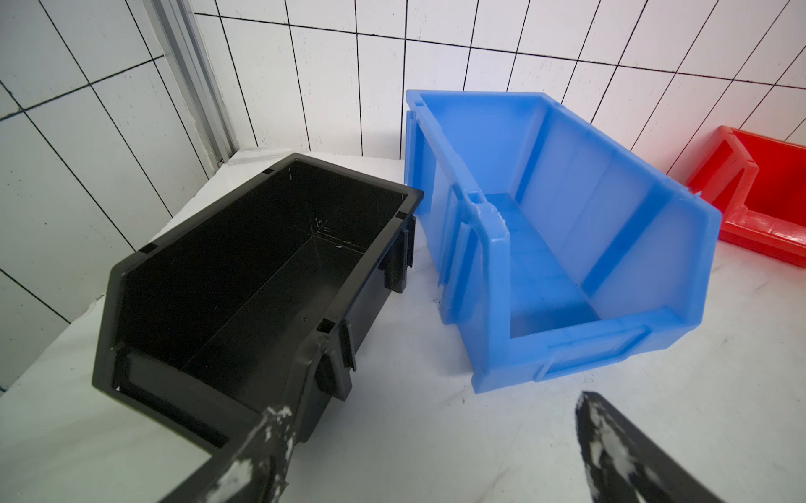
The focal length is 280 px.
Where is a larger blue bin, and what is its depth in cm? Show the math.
Location: (572, 243)
Edge pixels: (536, 93), (605, 364)
Span in pixels = sqrt((605 - 536)^2 + (364 - 93)^2) = 280 px
True span ≈ 27.4 cm
Distance = focal length * true span / span in pixels = 280 * 27.4 / 280 = 27.4 cm
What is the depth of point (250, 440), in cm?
7.5
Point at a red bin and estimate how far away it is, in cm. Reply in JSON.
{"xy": [748, 177], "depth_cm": 34.5}
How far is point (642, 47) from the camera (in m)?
0.34
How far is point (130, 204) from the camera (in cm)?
31.6
